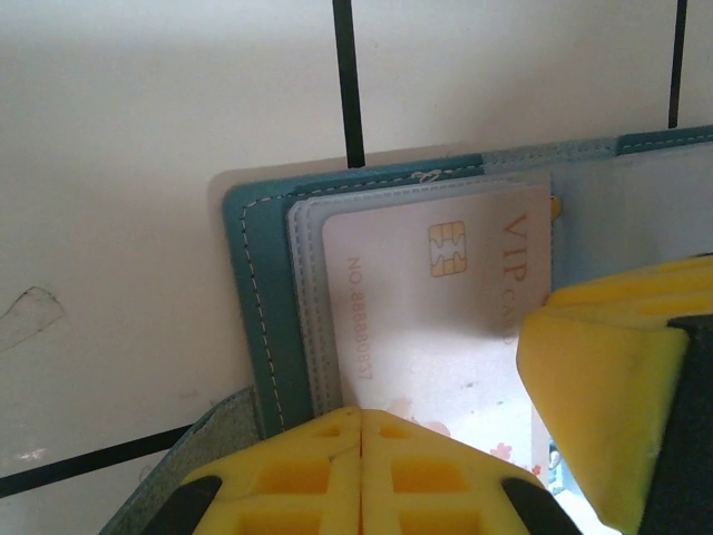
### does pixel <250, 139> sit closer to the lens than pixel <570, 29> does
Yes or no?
Yes

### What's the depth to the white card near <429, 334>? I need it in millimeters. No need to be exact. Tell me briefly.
Around 95 millimetres.

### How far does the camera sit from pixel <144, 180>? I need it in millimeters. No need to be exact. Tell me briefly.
Close to 78 millimetres.

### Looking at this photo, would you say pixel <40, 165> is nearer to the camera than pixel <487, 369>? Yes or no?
Yes

